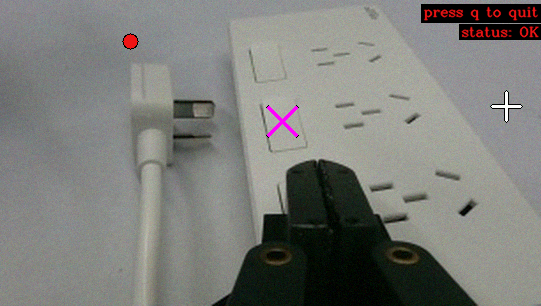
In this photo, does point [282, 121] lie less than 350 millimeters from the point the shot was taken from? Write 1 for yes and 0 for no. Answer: 1
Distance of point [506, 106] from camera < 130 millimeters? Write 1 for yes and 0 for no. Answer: 0
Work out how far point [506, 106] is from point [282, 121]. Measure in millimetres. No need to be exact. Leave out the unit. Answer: 117
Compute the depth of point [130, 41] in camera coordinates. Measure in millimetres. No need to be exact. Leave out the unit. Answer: 252
